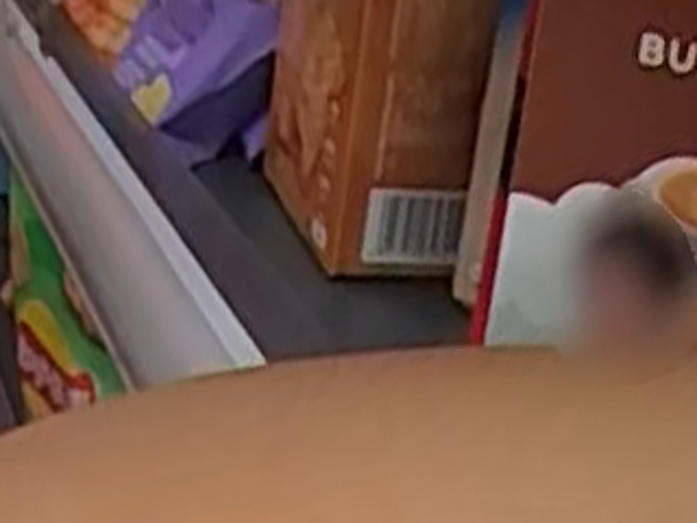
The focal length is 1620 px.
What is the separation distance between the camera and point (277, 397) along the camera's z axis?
27.1cm

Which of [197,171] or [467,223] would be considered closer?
[467,223]

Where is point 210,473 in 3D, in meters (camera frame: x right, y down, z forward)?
(-0.022, 0.034, 0.262)

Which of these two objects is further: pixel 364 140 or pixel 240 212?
pixel 240 212

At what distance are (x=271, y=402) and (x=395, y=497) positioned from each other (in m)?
0.034

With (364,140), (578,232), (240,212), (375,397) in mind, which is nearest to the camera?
(375,397)

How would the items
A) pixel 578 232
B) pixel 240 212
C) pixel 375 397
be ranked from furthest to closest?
pixel 240 212, pixel 578 232, pixel 375 397

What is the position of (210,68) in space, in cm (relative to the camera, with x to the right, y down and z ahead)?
(-4.5, -6.3, 53.5)

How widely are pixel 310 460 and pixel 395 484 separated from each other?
1.6 centimetres

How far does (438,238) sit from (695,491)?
22.9 cm

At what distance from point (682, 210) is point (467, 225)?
14.5cm

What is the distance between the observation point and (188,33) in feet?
1.829

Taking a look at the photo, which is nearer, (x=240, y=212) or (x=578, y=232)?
(x=578, y=232)

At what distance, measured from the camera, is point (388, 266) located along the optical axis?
18.05 inches

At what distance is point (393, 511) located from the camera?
0.244 meters

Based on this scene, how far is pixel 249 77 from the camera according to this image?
0.532 metres

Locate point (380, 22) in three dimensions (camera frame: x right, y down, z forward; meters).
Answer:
(0.009, -0.065, 0.438)

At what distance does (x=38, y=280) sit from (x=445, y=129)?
244mm

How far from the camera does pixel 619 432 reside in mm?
241

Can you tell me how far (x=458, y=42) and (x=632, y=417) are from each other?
0.695 ft

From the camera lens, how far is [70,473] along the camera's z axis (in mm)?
273

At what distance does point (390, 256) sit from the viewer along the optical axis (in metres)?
0.456

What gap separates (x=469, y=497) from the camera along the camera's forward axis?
0.240 meters
